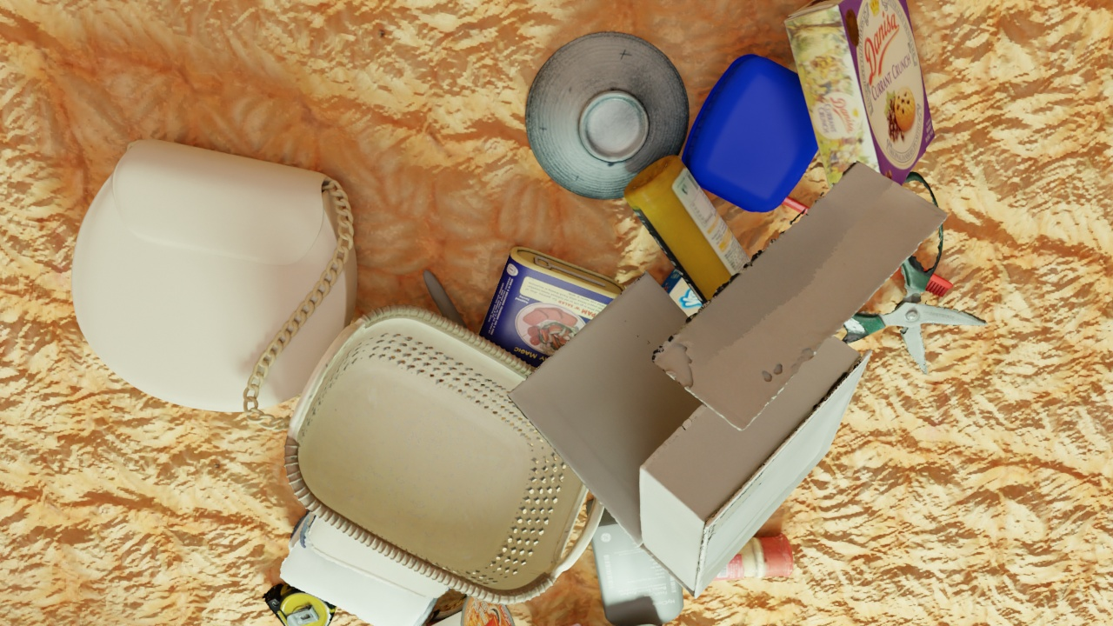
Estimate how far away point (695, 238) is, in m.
0.626
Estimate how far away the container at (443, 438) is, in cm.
65.3
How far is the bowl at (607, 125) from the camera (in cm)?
63.9
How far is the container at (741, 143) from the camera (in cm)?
63.9
